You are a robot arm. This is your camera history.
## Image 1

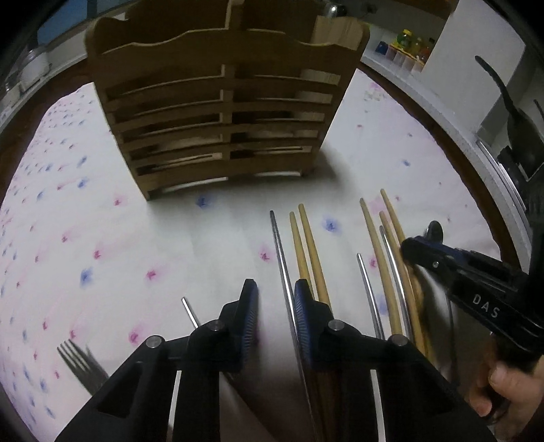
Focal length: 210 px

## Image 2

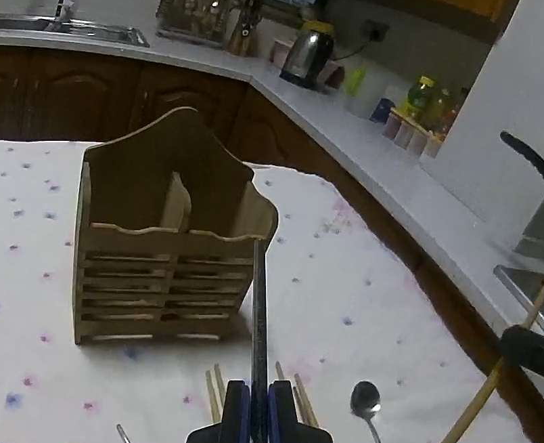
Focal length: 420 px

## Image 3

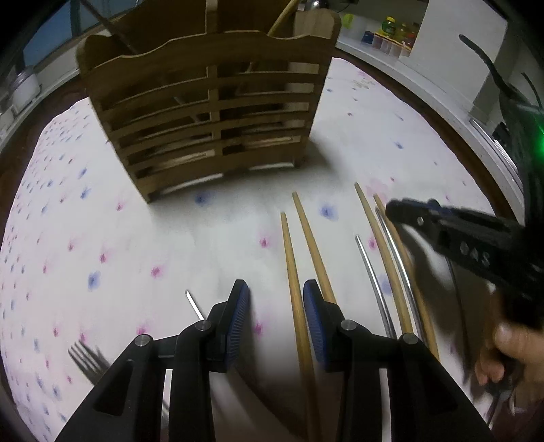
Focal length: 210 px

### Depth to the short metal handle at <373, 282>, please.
11.4 cm

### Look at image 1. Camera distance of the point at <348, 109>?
22.9 cm

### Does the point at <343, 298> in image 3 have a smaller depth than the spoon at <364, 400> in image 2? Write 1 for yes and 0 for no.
1

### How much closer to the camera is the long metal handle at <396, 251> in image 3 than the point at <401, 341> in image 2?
34.8 cm

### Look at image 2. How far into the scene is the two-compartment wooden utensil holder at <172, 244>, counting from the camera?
28.8 cm

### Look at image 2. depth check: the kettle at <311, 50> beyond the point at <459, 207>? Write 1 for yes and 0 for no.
1

